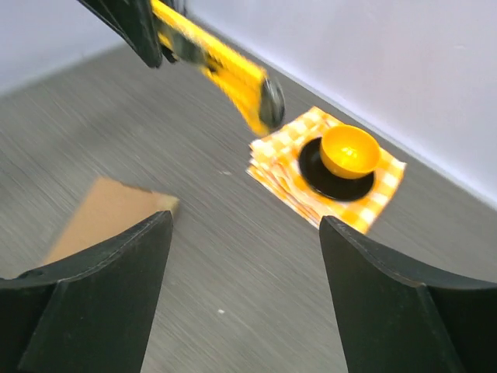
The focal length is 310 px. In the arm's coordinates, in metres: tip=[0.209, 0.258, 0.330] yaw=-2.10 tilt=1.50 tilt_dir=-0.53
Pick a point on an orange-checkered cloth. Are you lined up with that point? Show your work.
Orange-checkered cloth: pixel (273, 166)
Going straight down, the gripper lands at: (221, 337)
Gap right in the picture ≈ 0.076 m
Gap up in the picture ≈ 0.278 m
Picture right, in the arm's axes = (cos(yaw), sin(yaw)) = (cos(-2.10), sin(-2.10)) = (-0.505, -0.863)
Picture up, in the arm's axes = (-sin(yaw), cos(yaw)) = (0.863, -0.505)
Move = gap right × picture right + gap up × picture up = 0.076 × (-0.505, -0.863) + 0.278 × (0.863, -0.505) = (0.202, -0.206) m
Target = tip + move = (0.209, 0.258) + (0.202, -0.206) = (0.411, 0.052) m
Distance to move = √(0.202² + (-0.206)²) = 0.289 m
Lined up (within 0.02 m)? 0.289 ≥ 0.02, so no
